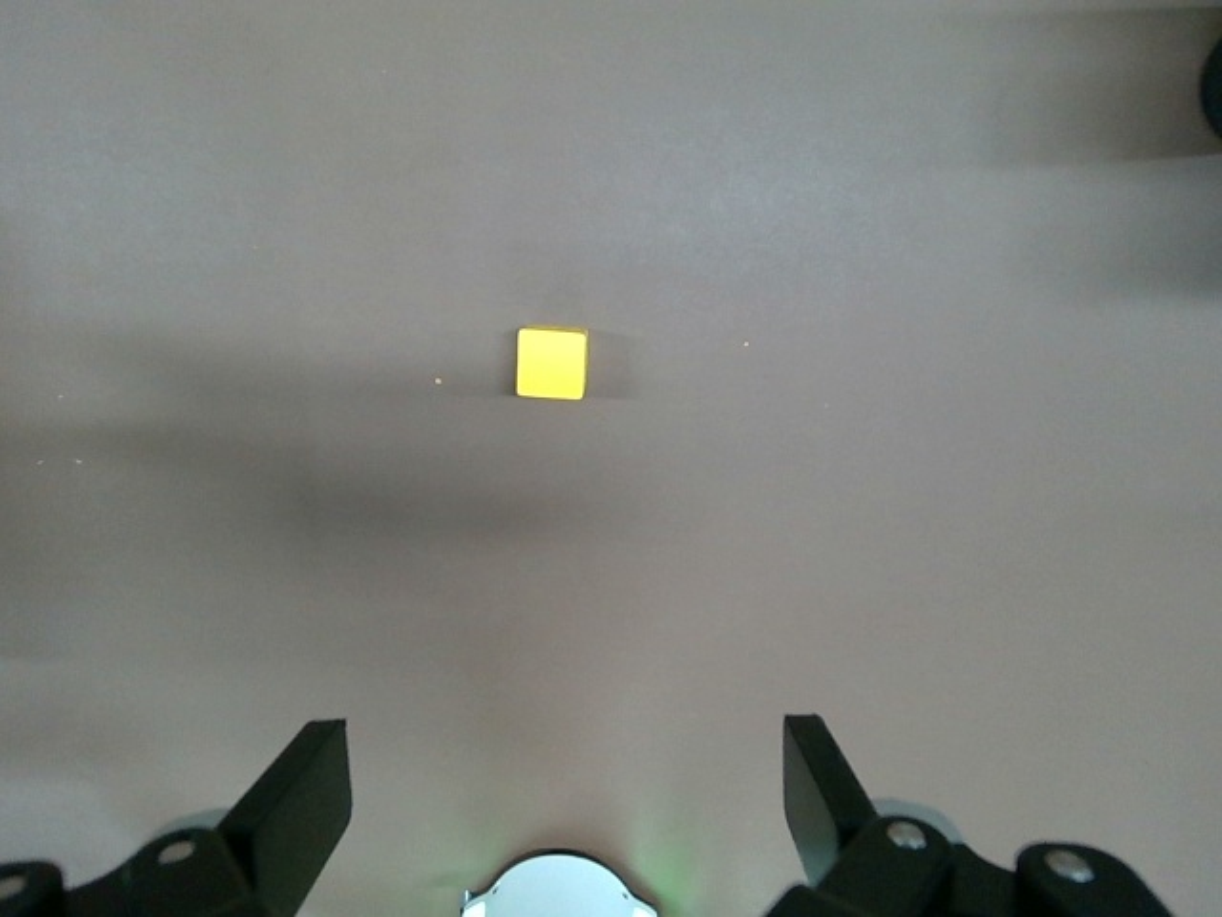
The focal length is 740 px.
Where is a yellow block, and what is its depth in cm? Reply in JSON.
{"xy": [554, 354], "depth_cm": 53.9}
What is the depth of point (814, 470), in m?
0.606
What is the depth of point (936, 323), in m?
0.575
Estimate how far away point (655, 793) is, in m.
0.686
